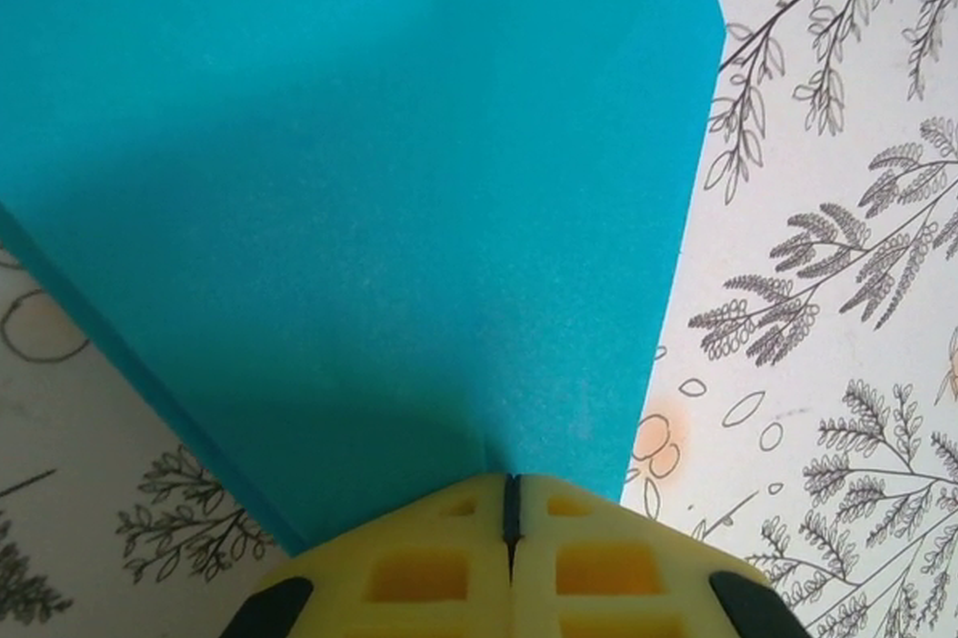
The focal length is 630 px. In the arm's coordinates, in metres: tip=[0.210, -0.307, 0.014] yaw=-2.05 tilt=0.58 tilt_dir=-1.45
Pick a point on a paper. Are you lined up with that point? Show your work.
Paper: pixel (347, 164)
Going straight down, the gripper lands at: (503, 501)
Gap right in the image ≈ -0.022 m
Gap up in the image ≈ 0.051 m
Image right, in the arm's axes = (cos(yaw), sin(yaw)) = (cos(-2.05), sin(-2.05)) = (-0.461, -0.887)
Image up, in the arm's axes = (-sin(yaw), cos(yaw)) = (0.887, -0.461)
Move = gap right · image right + gap up · image up = -0.022 · (-0.461, -0.887) + 0.051 · (0.887, -0.461) = (0.055, -0.004) m
Target = tip + move = (0.210, -0.307) + (0.055, -0.004) = (0.265, -0.311) m
Length of the move = √(0.055² + (-0.004)²) = 0.055 m
Lined up (within 0.02 m)? 0.055 ≥ 0.02, so no
